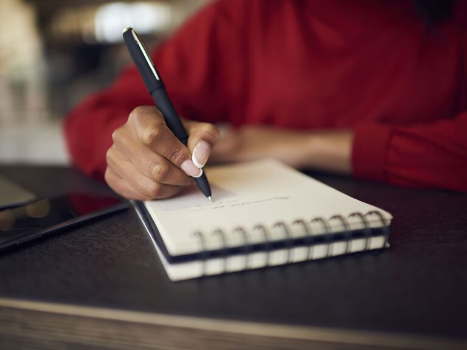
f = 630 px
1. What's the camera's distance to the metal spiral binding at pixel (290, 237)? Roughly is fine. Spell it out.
Fourteen inches.
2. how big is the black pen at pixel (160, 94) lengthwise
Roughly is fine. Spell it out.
Five inches.
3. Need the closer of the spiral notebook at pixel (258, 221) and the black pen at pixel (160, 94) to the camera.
The spiral notebook.
